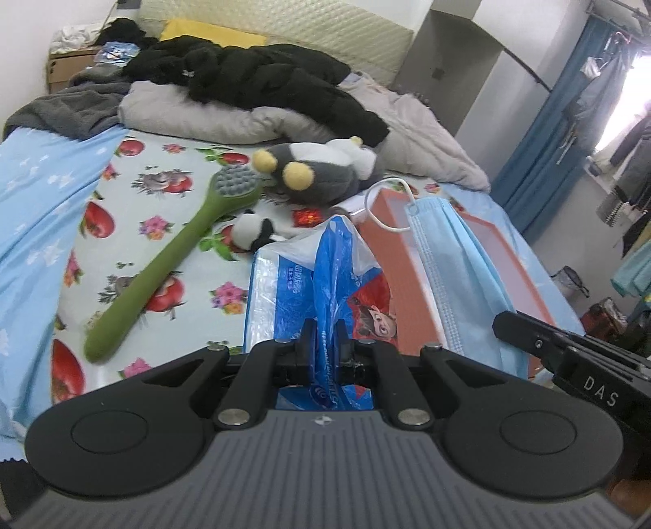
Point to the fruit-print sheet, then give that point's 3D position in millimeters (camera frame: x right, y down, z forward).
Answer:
[163,228], at (-267, -46, 453)

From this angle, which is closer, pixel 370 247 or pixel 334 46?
pixel 370 247

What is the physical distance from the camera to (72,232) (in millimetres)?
364

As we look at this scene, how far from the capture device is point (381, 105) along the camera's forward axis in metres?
1.130

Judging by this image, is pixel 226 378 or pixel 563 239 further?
pixel 563 239

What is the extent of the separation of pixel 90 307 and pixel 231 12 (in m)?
1.905

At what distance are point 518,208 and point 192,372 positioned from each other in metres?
2.715

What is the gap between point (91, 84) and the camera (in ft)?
2.105

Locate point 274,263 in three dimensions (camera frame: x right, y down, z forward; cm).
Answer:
(-2.8, 0.4, 16.8)

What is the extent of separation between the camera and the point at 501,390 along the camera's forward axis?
6.1cm

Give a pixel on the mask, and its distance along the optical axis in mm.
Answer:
(452, 281), 208 mm

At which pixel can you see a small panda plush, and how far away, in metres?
[252,236], 0.457 metres

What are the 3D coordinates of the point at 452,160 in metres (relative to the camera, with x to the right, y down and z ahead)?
(0.469, -0.352, 1.015)

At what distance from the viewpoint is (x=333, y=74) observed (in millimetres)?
952

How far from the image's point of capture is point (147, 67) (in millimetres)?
718

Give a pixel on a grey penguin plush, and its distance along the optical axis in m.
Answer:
(322, 175), 0.547 m

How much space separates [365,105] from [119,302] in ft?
3.454

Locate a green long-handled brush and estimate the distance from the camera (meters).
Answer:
[175, 261], 0.404 meters

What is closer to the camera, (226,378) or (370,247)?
(226,378)

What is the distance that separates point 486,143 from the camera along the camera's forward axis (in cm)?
205.4

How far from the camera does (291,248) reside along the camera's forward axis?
176 millimetres

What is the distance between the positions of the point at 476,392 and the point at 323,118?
0.775 meters

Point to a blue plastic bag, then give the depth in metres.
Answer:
[326,281], 0.153 metres
